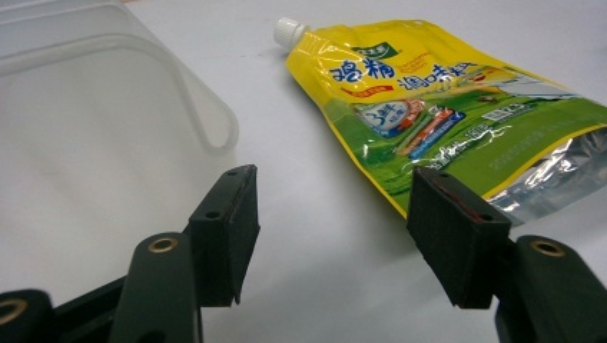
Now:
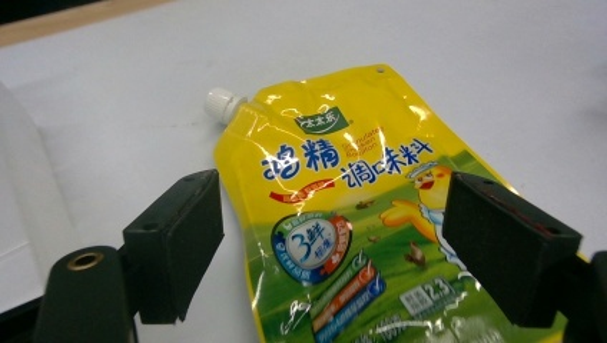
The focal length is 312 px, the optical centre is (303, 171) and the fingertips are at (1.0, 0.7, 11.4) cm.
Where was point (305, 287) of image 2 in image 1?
[387, 139]
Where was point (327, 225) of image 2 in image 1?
[396, 102]
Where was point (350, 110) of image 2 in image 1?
[397, 44]
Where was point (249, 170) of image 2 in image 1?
[321, 73]
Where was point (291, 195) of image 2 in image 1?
[358, 92]
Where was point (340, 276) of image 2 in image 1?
[419, 123]
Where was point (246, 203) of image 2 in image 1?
[324, 88]
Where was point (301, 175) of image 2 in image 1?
[364, 80]
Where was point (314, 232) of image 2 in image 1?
[385, 109]
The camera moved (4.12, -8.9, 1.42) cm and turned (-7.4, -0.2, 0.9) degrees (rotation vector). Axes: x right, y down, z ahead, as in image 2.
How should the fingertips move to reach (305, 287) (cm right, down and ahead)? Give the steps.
In image 1: (387, 139)
Lens distortion: small
Without the rotation = (387, 139) rotated by (7.4, 0.2, -0.9) degrees = (389, 96)
Shift in y = 96 − 287 = -191 px
Pixels from centre = 96 − 171 = -75 px
Depth = (focal length × move down − pixels from centre × move ahead) / shift = (312 × (-8.9) − (-75) × 1.42) / (-191) = (-2776.8 − (-106.5)) / (-191) = -2670.3 / (-191) = 14.0 cm
Right of the camera = (x − centre x) × depth / focal length = (305 − 303) × 14.0 / 312 = 0.1 cm
Down from the camera = (y − centre y) × depth / focal length = (287 − 171) × 14.0 / 312 = 5.2 cm
Offset = (right, down, depth) − fingertips = (0.1, 5.2, 14.0) − (1.0, 0.7, 11.4) = (-0.9, 4.5, 2.6) cm
Between the fingers? no
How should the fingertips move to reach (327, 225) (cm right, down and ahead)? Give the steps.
In image 1: (396, 102)
Lens distortion: small
Without the rotation = (396, 102) rotated by (7.4, 0.2, -0.9) degrees = (399, 57)
Shift in y = 57 − 225 = -168 px
Pixels from centre = 57 − 171 = -114 px
Depth = (focal length × move down − pixels from centre × move ahead) / shift = (312 × (-8.9) − (-114) × 1.42) / (-168) = (-2776.8 − (-161.88)) / (-168) = -2614.92 / (-168) = 15.6 cm
Right of the camera = (x − centre x) × depth / focal length = (327 − 303) × 15.6 / 312 = 1.2 cm
Down from the camera = (y − centre y) × depth / focal length = (225 − 171) × 15.6 / 312 = 2.7 cm
Offset = (right, down, depth) − fingertips = (1.2, 2.7, 15.6) − (1.0, 0.7, 11.4) = (0.2, 2.0, 4.2) cm
Between the fingers? no
